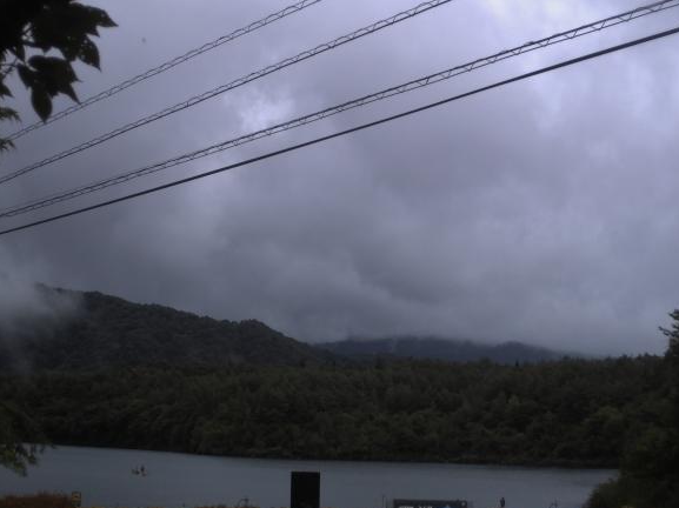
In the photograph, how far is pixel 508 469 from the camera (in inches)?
1831

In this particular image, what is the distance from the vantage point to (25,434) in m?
21.2

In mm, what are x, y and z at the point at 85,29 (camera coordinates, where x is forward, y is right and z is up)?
(3059, -812, 716)

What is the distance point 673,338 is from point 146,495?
17.2 metres

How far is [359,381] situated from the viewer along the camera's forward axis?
57.4 meters

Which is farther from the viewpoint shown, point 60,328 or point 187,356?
point 187,356

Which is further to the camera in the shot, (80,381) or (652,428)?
(80,381)

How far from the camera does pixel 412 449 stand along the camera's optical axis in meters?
50.6

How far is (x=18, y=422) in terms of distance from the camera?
21075mm

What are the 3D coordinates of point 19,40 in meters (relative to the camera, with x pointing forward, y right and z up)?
(2.96, -0.99, 0.66)

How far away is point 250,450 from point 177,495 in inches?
828

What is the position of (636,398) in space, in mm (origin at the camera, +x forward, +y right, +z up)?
(49400, 15195, -7385)

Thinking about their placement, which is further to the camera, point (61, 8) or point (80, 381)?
point (80, 381)

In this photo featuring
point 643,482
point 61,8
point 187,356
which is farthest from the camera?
point 187,356

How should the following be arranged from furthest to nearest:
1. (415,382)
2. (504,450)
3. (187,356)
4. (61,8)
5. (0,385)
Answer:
(187,356)
(415,382)
(504,450)
(0,385)
(61,8)

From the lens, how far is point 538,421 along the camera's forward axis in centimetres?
4836

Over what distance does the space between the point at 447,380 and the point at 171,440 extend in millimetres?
17160

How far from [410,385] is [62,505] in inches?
1504

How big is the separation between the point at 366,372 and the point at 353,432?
34.3ft

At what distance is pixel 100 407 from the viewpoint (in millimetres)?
43877

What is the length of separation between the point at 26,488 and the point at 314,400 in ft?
64.4

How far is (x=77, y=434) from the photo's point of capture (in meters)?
41.0

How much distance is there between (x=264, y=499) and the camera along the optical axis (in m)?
30.2
